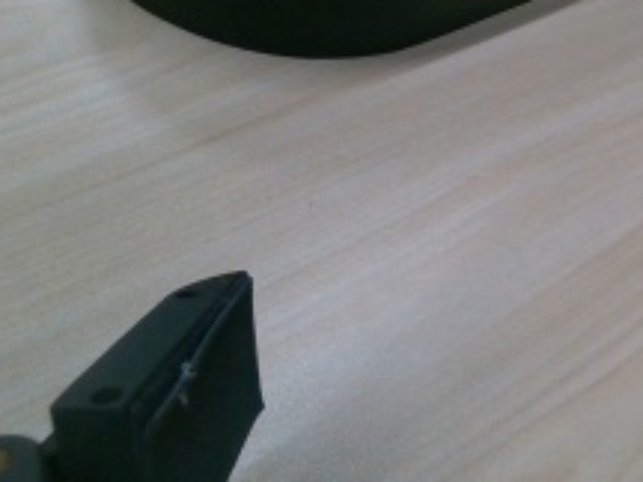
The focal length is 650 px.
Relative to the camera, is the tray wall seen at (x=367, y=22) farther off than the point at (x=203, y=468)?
Yes
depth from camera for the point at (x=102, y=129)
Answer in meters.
0.18 meters
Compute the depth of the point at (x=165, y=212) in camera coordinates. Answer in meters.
0.16 meters
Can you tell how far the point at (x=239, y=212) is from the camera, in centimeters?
17 centimeters
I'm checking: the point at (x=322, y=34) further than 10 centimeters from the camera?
Yes
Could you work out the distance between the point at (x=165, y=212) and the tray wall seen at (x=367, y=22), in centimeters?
8 centimeters
